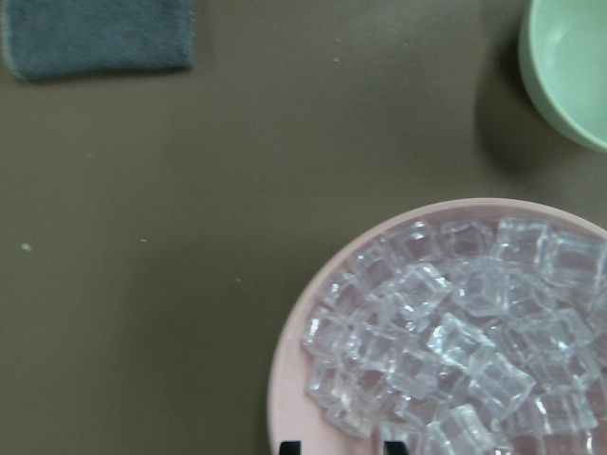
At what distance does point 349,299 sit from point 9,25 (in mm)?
282

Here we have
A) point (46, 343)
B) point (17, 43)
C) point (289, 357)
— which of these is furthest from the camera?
point (46, 343)

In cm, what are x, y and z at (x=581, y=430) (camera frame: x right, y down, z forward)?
(14.7, 10.9, 23.2)

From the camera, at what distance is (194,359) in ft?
1.00

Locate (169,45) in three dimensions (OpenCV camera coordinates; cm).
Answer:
(-8.7, -11.7, 28.3)

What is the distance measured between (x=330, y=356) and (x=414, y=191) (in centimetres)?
12.2

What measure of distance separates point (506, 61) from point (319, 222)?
16.1 centimetres

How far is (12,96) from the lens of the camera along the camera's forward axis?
0.30 metres

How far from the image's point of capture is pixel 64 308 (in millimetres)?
306

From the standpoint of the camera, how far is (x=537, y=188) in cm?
28.8

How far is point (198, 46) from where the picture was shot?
29.3cm

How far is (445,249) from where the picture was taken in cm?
23.2

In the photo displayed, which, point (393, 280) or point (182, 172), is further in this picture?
point (182, 172)

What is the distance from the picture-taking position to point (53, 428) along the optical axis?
0.31 m

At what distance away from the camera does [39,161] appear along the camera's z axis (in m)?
0.30

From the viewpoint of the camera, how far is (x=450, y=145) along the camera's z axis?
289mm

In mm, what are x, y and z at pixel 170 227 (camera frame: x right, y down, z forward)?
(-92, 1, 300)

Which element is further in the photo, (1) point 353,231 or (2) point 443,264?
(1) point 353,231

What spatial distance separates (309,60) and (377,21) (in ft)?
0.17

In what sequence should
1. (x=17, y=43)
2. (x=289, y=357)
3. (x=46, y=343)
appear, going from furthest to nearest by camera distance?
(x=46, y=343) → (x=17, y=43) → (x=289, y=357)

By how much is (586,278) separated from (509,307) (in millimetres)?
39

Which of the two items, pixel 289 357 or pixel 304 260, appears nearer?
pixel 289 357

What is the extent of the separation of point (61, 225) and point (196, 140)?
112mm
